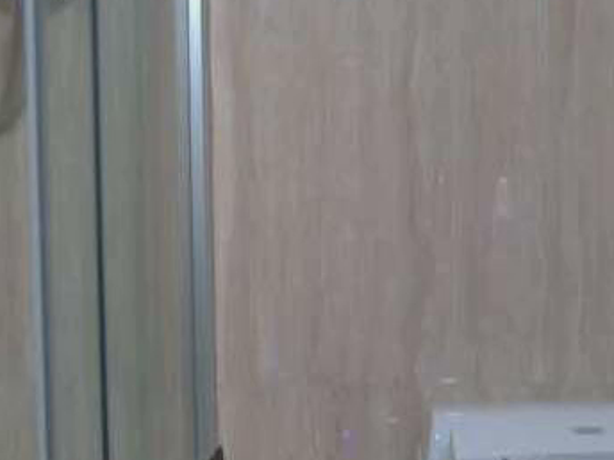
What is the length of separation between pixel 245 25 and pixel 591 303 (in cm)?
67.6

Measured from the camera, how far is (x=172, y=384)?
0.90 meters

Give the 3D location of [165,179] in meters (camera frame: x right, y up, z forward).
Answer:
(-0.224, 0.056, 0.923)

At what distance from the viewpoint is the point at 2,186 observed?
3.320 feet

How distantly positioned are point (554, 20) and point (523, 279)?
33.1 cm

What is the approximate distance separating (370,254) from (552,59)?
0.39 meters

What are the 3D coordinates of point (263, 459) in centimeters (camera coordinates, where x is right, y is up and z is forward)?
(-7.5, -28.8, 93.5)

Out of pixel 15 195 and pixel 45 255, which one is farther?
pixel 15 195

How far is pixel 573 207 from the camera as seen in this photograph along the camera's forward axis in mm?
933

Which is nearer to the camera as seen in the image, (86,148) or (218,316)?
(86,148)

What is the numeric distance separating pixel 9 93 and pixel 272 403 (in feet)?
1.95

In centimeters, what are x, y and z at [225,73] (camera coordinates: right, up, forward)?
(-13.8, 19.3, 100.2)

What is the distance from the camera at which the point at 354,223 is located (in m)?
0.97

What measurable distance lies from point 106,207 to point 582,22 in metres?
0.79

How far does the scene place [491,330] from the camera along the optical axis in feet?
3.04

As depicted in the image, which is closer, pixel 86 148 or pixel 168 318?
pixel 86 148

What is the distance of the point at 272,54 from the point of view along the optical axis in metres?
1.00

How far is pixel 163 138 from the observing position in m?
0.93

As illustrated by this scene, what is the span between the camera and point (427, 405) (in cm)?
92.4

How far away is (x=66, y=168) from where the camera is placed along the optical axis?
0.59 m

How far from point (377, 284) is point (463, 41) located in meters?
0.34
